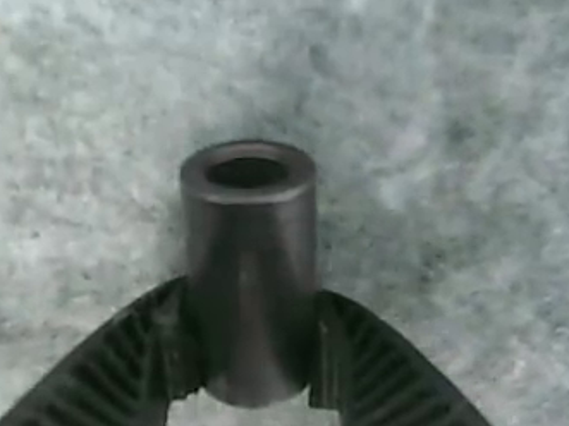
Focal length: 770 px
[request] Guess how far the sleeve at 248,261 is from the lens. Report lengths in inches.
[reply] Roughly 4.1 in from the viewpoint.
[request] Find the distance between the spot at pixel 483,164 and the camera. Report lengths in inches.
[reply] 4.7 in.
[request] Looking at this photo, what's the depth of the spot at pixel 336,167 in inches?
[reply] That's 4.7 in.
[request] I want to know how far the spot at pixel 207,76 is from the camera. Report lengths in inches.
[reply] That's 4.5 in.
[request] Does the spot at pixel 226,146 fall at a range of less than 6 in from the camera? Yes or no?
[reply] Yes.
